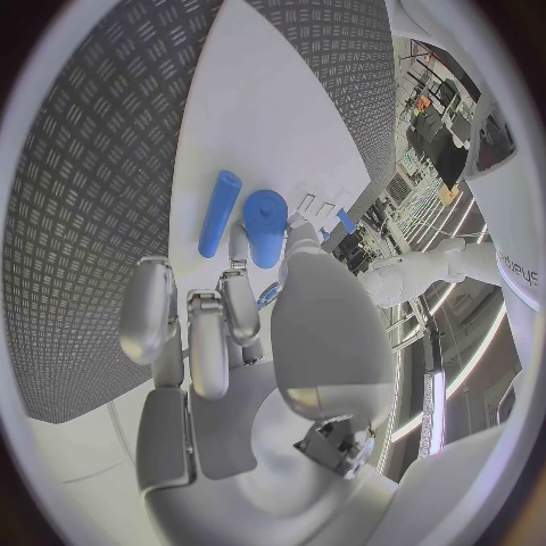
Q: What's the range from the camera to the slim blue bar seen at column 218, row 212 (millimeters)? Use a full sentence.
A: The range from the camera to the slim blue bar seen at column 218, row 212 is 82 millimeters.
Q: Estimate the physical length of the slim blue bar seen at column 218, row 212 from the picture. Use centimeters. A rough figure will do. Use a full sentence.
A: The longest visible dimension of the slim blue bar seen at column 218, row 212 is 5 centimeters.
